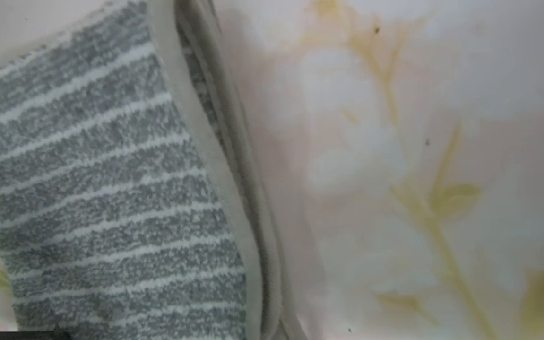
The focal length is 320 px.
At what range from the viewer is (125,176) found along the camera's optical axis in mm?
117

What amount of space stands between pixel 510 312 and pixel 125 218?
0.143 meters

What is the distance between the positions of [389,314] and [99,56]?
0.466 feet

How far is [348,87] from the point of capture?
0.407 feet

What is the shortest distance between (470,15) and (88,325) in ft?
0.625

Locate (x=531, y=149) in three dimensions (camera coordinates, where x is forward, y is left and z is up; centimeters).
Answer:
(12.0, -8.1, 0.5)

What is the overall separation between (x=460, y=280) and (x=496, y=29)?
3.07 inches

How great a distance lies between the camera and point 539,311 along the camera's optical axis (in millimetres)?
122

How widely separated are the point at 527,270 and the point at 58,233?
0.181 meters

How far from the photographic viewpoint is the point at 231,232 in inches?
4.62

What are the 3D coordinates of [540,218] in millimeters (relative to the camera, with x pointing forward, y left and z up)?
(121, -85, -16)

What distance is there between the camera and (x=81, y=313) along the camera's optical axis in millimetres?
135

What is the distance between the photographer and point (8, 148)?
0.126 meters

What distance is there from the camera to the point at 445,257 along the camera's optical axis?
0.408ft

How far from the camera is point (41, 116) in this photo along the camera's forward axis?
4.71 inches

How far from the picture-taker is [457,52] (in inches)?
4.73

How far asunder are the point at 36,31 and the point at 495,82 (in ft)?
0.600

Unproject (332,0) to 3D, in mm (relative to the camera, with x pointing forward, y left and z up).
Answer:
(123, -19, 55)
